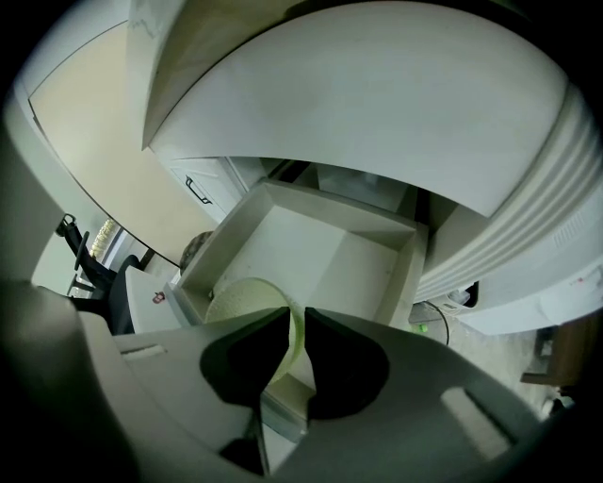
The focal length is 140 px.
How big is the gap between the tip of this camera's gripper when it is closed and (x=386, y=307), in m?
0.11

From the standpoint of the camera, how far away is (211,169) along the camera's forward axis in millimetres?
227

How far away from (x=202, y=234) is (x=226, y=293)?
2.733 ft

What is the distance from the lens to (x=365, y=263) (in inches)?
7.21

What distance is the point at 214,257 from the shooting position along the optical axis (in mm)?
211

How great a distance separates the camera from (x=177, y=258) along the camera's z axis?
85.3 centimetres

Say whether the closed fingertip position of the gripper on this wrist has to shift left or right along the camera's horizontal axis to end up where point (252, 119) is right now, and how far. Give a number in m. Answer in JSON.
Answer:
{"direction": "left", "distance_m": 0.032}

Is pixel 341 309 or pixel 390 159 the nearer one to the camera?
pixel 390 159

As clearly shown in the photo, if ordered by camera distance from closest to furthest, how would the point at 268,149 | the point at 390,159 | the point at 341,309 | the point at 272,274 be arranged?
1. the point at 390,159
2. the point at 268,149
3. the point at 341,309
4. the point at 272,274

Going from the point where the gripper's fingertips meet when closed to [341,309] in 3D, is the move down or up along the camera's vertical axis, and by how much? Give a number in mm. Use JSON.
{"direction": "down", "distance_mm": 37}

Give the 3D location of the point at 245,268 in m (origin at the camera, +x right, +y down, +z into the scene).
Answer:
(-0.092, 0.048, 0.229)

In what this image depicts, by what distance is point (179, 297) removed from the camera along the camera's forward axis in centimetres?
15.1

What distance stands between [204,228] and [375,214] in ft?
3.69

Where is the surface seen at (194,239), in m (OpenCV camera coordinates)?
(-0.650, -0.004, 0.763)

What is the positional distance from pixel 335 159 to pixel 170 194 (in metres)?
1.09

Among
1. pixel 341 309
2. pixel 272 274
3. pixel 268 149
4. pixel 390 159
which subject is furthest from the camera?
pixel 272 274

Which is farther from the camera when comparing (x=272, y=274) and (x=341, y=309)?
(x=272, y=274)

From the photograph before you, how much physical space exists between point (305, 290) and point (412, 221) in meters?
0.16

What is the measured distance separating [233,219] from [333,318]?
205mm

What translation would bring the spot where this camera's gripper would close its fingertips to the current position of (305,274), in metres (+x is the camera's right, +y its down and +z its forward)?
(0.015, -0.004, 0.094)

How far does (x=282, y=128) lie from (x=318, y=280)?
17.7cm

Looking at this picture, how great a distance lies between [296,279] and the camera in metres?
0.20

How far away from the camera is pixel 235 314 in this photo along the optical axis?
128mm

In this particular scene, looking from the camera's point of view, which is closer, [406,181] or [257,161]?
[406,181]

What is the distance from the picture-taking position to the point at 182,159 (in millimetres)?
264

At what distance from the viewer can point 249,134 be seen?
0.11 m

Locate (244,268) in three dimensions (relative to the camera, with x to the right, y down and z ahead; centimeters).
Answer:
(-9.4, 4.8, 23.0)
